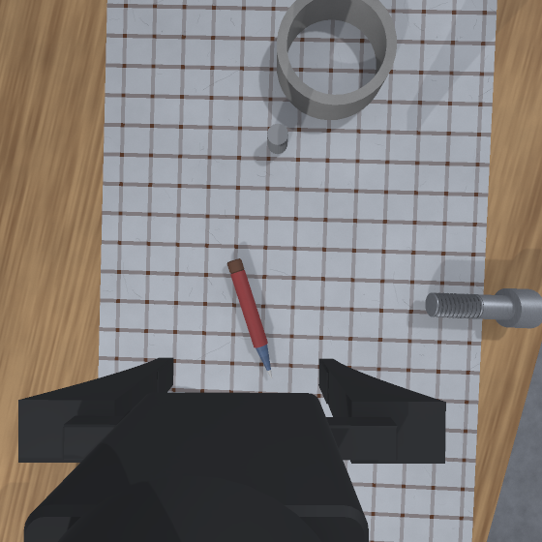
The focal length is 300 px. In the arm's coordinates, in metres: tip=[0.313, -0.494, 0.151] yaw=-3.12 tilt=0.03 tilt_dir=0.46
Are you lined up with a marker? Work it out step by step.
Marker: pixel (250, 311)
Where the gripper would land: (258, 328)
Gap right in the image ~ -0.007 m
Gap up in the image ~ 0.014 m
Image right, in the arm's axes = (cos(yaw), sin(yaw)) = (cos(-3.12), sin(-3.12)) = (-1.000, -0.022)
Image up, in the arm's axes = (-sin(yaw), cos(yaw)) = (0.022, -1.000)
Move = gap right * image right + gap up * image up = -0.007 * (-1.000, -0.022) + 0.014 * (0.022, -1.000) = (0.007, -0.014) m
Goal = tip + move = (0.313, -0.494) + (0.007, -0.014) = (0.320, -0.508) m
Length of the move = sqrt(0.007**2 + (-0.014)**2) = 0.016 m
Lined up (within 0.02 m)? 0.016 < 0.02, so yes
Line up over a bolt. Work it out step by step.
Bolt: pixel (501, 307)
Where the gripper would land: (258, 328)
Gap right in the image ~ 0.187 m
Gap up in the image ~ 0.022 m
Image right, in the arm's axes = (cos(yaw), sin(yaw)) = (cos(-3.12), sin(-3.12)) = (-1.000, -0.022)
Image up, in the arm's axes = (-sin(yaw), cos(yaw)) = (0.022, -1.000)
Move = gap right * image right + gap up * image up = 0.187 * (-1.000, -0.022) + 0.022 * (0.022, -1.000) = (-0.187, -0.026) m
Goal = tip + move = (0.313, -0.494) + (-0.187, -0.026) = (0.126, -0.520) m
Length of the move = sqrt((-0.187)**2 + (-0.026)**2) = 0.189 m
Already lined up (within 0.02 m)? 0.189 >= 0.02, so no
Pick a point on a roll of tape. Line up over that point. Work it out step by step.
Roll of tape: pixel (354, 15)
Where the gripper would land: (258, 328)
Gap right in the image ~ 0.075 m
Gap up in the image ~ 0.254 m
Image right, in the arm's axes = (cos(yaw), sin(yaw)) = (cos(-3.12), sin(-3.12)) = (-1.000, -0.022)
Image up, in the arm's axes = (-sin(yaw), cos(yaw)) = (0.022, -1.000)
Move = gap right * image right + gap up * image up = 0.075 * (-1.000, -0.022) + 0.254 * (0.022, -1.000) = (-0.069, -0.256) m
Goal = tip + move = (0.313, -0.494) + (-0.069, -0.256) = (0.244, -0.750) m
Length of the move = sqrt((-0.069)**2 + (-0.256)**2) = 0.265 m
Already lined up (within 0.02 m)? 0.265 >= 0.02, so no
